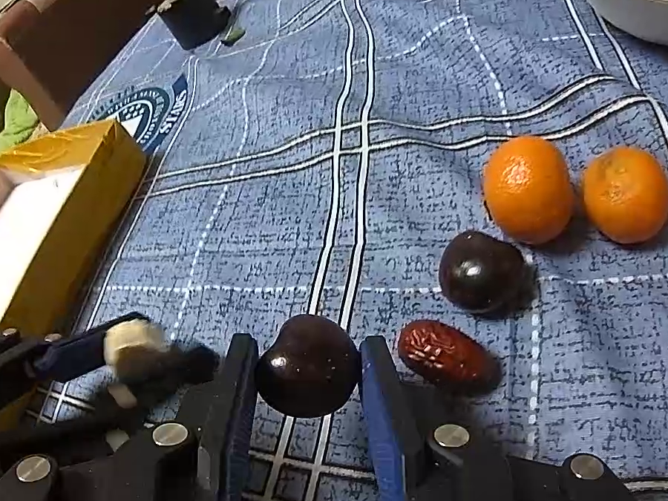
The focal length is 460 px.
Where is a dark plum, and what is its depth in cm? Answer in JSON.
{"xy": [307, 375], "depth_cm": 10.8}
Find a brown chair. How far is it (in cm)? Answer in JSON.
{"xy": [79, 22], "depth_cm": 122.4}
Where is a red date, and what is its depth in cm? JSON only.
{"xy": [447, 358], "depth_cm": 12.6}
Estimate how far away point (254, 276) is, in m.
0.20
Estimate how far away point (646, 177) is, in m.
0.12
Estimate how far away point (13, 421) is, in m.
0.21
